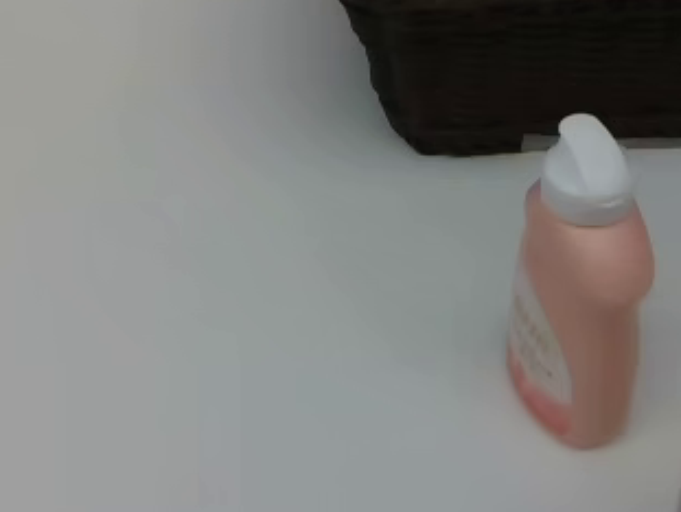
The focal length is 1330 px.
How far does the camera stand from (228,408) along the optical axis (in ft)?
1.56

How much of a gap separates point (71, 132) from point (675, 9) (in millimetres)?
257

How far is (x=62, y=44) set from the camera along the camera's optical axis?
24.52 inches

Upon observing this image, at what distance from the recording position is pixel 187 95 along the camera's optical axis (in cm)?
59.5

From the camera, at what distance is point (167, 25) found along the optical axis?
630 millimetres

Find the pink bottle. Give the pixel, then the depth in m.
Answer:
(579, 320), 0.415 m

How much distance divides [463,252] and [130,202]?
0.14m

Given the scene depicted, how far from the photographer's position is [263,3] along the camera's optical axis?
63.9 cm

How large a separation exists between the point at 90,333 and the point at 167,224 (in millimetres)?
62

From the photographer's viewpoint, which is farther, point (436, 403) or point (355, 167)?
point (355, 167)

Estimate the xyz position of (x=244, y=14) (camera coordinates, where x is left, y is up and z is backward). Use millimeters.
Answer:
(44, 113, -634)

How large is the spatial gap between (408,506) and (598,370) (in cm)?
7.9

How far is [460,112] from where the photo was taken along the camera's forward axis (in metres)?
0.54

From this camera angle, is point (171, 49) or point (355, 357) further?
point (171, 49)

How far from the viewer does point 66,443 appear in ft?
1.54

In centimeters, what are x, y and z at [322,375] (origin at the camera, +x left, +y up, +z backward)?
(0.6, -4.4, -48.5)

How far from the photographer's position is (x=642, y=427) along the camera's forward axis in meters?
0.46

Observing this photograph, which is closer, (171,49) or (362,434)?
(362,434)
